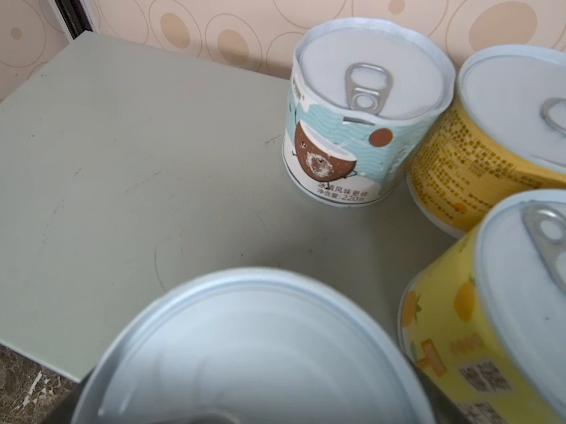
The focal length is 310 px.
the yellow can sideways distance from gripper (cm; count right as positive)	8
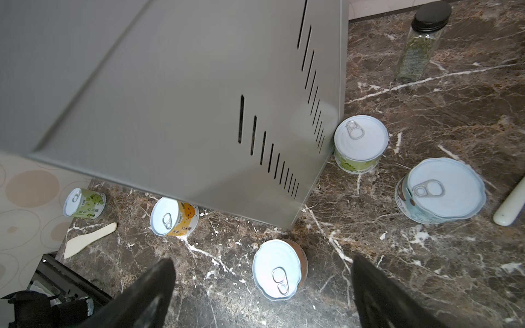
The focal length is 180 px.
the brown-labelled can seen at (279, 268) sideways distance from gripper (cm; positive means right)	3
